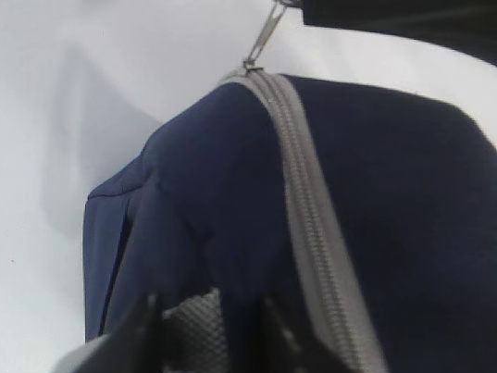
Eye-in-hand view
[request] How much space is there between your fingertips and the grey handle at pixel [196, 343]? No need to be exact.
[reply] ~2 cm
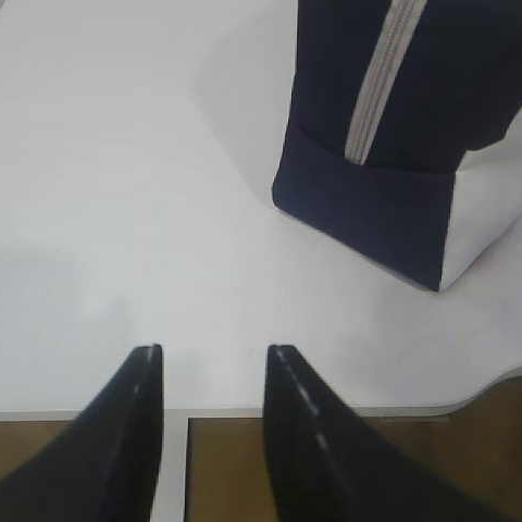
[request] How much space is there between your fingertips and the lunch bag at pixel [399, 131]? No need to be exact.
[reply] ~18 cm
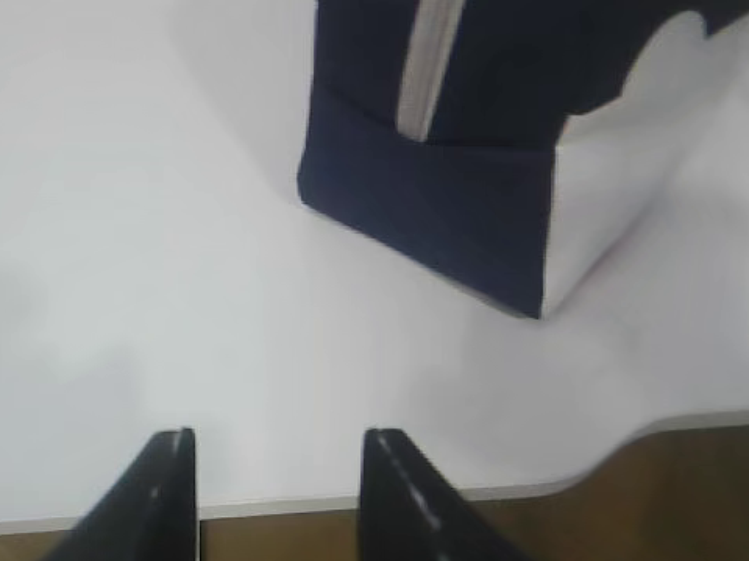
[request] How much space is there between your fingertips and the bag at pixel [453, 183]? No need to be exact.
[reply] ~19 cm
